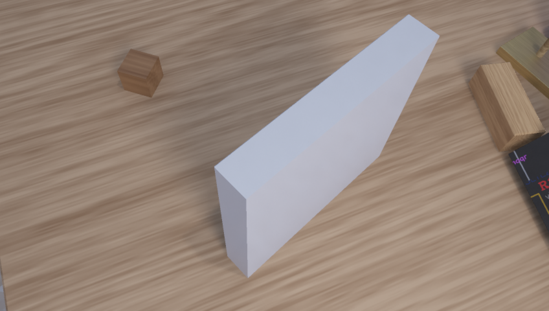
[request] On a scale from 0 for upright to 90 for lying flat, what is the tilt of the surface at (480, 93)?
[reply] about 0°
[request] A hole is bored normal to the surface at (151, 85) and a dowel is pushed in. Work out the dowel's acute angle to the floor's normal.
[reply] about 90°
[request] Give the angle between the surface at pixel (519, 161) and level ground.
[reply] about 54°
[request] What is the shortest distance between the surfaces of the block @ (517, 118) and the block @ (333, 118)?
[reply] about 0.111 m
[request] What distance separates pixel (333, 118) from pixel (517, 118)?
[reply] about 0.240 m
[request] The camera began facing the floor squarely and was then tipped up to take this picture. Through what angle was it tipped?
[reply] about 29°
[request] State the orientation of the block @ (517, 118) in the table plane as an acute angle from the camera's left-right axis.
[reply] about 81°
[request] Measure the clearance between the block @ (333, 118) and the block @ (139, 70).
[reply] about 0.163 m
